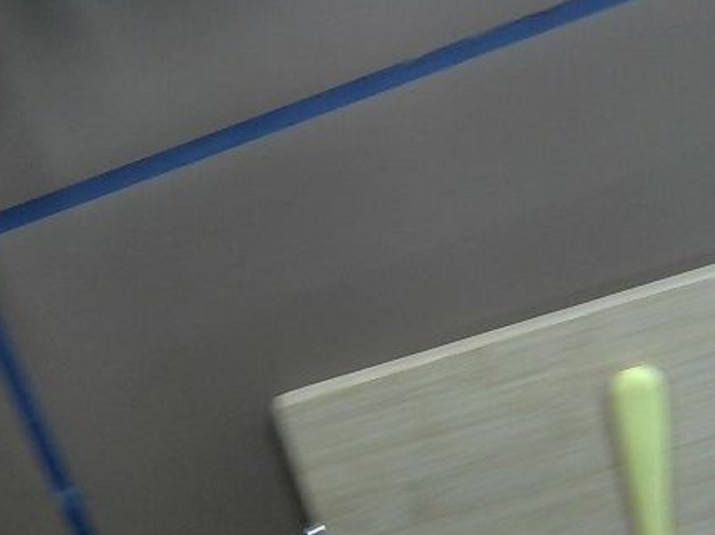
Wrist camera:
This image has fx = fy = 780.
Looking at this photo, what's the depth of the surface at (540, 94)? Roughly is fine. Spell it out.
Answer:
thirty-six centimetres
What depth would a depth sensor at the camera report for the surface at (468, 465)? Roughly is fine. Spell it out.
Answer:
thirty-seven centimetres
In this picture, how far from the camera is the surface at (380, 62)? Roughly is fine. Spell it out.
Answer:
thirty-six centimetres
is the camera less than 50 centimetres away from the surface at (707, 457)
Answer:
yes
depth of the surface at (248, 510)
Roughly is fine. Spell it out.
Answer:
thirty-eight centimetres
